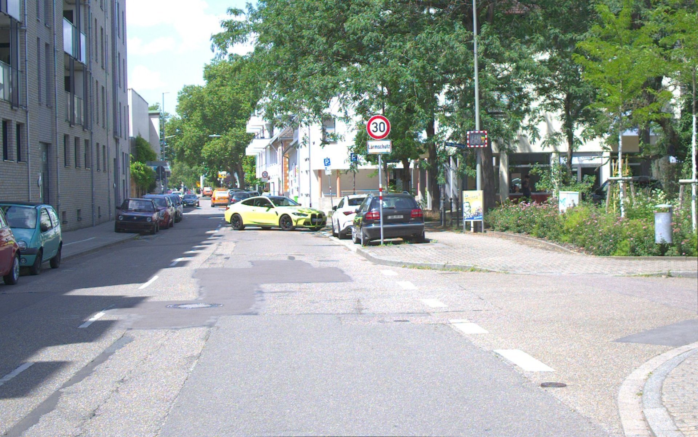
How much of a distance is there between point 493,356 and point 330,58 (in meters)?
32.7

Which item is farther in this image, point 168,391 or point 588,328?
point 588,328

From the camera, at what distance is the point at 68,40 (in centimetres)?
4689

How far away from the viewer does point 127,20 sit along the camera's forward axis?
69.6 metres

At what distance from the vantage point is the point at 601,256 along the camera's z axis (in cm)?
2524

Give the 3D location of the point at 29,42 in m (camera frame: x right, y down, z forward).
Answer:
(-10.33, -5.55, 40.55)

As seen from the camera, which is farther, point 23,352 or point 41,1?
point 41,1

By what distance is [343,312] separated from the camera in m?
15.8

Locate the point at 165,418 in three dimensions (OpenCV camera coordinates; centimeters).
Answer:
(-121, 136, 832)

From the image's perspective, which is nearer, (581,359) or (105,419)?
(105,419)

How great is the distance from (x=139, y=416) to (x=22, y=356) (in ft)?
13.0

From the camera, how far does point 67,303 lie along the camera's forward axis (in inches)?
717

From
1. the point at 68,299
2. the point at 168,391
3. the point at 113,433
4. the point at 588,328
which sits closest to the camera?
the point at 113,433

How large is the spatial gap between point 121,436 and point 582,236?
22.0 meters

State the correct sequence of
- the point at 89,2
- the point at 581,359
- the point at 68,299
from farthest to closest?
the point at 89,2 > the point at 68,299 > the point at 581,359

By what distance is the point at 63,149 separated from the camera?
46035 mm

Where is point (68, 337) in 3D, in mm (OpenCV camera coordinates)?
(-3009, 1325, 13468)

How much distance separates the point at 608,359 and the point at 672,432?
3.49 metres

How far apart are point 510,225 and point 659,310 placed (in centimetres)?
2118

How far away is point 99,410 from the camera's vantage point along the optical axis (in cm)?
895

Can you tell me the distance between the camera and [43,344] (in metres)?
13.0

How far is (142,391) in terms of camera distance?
967 centimetres

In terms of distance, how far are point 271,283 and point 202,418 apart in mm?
12311
